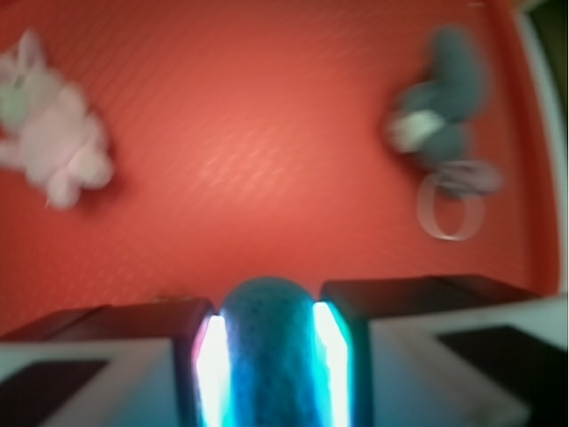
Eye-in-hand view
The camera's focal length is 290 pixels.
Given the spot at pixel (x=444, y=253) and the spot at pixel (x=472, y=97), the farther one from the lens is the spot at pixel (x=444, y=253).
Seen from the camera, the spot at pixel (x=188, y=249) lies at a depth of 15.2 centimeters.
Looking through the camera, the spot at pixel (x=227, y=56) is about 15.1 centimeters away.
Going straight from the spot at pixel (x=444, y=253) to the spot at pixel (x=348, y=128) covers 8.8 centimeters.
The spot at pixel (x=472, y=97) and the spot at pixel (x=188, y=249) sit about 15.3 centimeters from each other.
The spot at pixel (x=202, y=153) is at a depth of 15.2 centimeters.
